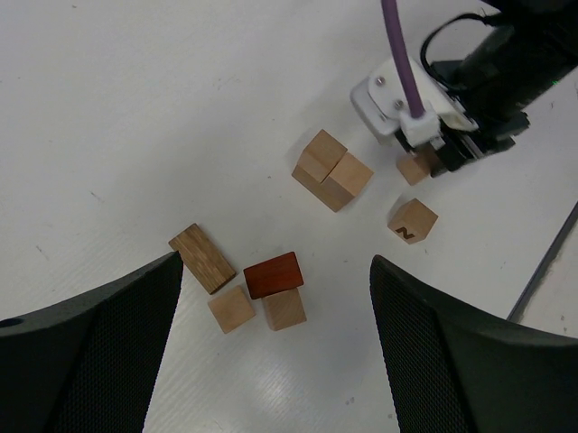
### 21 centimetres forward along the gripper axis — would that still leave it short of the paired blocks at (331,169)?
no

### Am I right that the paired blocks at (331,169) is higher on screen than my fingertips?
yes

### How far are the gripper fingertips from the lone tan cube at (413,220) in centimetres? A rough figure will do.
approximately 23 centimetres

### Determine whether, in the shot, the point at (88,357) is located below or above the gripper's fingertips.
below

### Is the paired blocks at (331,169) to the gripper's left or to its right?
right

